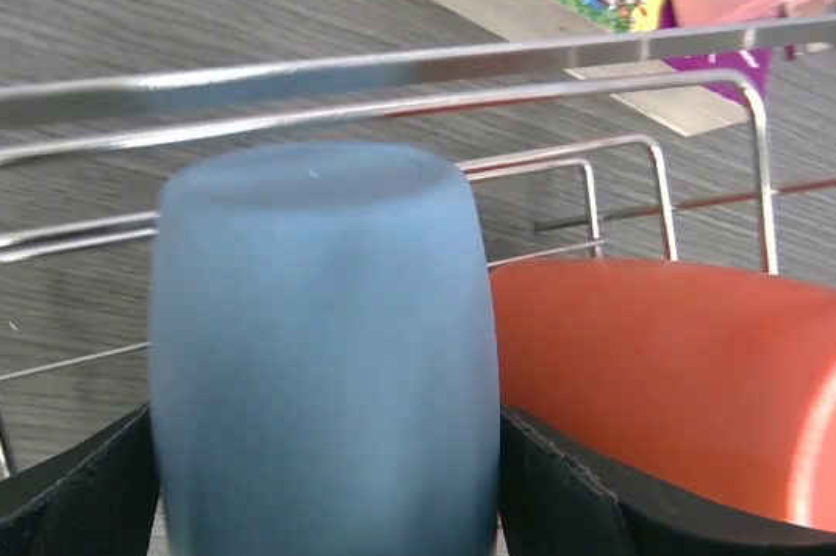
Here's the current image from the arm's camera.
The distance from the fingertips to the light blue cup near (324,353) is 5.6 centimetres.
